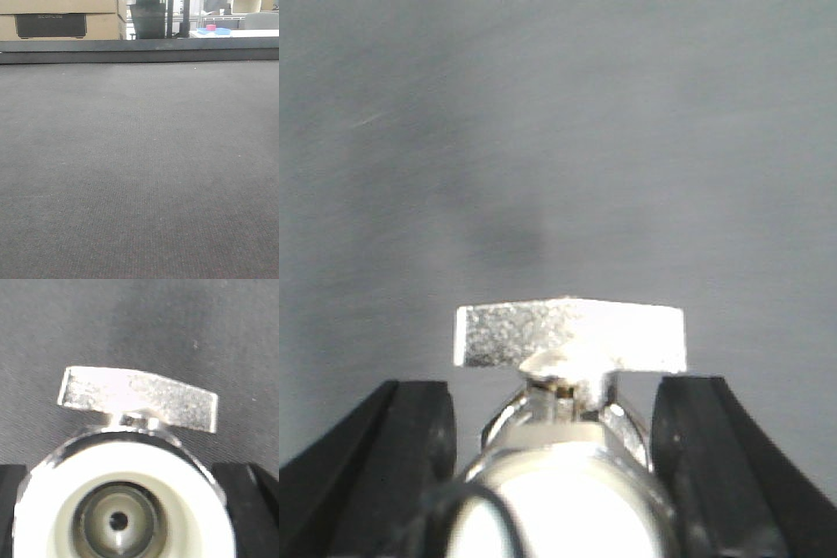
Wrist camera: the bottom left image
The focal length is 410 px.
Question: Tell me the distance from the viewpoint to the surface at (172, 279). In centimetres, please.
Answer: 28.5 centimetres.

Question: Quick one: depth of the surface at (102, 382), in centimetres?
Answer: 13.3 centimetres.

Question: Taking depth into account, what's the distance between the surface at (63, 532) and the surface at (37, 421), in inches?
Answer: 6.5 inches.

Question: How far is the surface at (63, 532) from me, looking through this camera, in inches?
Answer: 4.3 inches.

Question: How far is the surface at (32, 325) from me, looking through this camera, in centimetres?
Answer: 27.6 centimetres.

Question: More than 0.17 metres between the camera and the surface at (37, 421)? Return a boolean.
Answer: True

